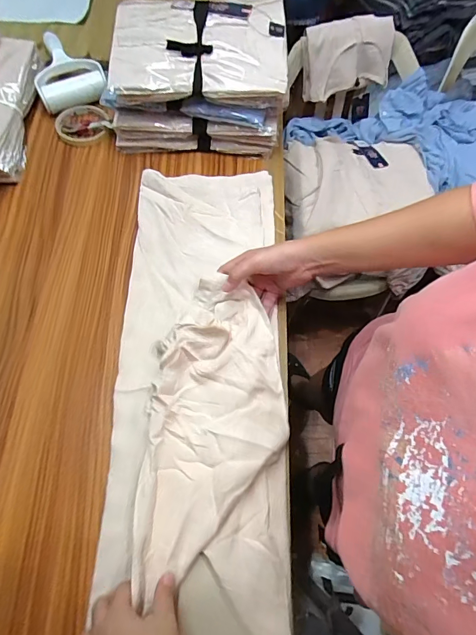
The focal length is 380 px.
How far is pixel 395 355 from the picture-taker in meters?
0.271

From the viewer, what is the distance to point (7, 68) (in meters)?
0.611

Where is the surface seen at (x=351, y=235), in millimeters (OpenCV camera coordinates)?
(128, -93, 433)

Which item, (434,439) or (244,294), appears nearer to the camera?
(434,439)

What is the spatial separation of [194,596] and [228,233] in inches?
17.58

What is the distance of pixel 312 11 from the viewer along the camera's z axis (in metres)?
1.315

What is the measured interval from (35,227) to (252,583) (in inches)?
22.45

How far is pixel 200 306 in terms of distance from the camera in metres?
0.506

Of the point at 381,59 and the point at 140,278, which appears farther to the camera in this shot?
the point at 381,59

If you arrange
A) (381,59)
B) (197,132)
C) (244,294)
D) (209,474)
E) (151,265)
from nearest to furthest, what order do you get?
(209,474) → (244,294) → (151,265) → (197,132) → (381,59)

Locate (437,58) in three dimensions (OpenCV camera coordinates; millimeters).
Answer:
(805, -1043, 1548)

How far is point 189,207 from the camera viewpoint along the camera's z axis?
1.885 ft

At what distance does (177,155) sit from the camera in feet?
2.091

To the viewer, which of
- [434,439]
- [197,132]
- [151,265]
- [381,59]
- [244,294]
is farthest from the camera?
[381,59]

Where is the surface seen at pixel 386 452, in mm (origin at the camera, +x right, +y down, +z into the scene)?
(100, 91, 259)

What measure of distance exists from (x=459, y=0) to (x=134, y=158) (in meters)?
1.465

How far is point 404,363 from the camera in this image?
25.8 cm

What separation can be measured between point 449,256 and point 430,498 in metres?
0.271

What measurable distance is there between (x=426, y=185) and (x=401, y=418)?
2.804ft

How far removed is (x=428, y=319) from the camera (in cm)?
24.9

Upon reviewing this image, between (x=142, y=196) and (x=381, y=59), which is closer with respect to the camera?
(x=142, y=196)

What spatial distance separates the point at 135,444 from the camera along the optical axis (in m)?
0.450

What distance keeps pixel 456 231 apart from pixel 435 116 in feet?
2.687
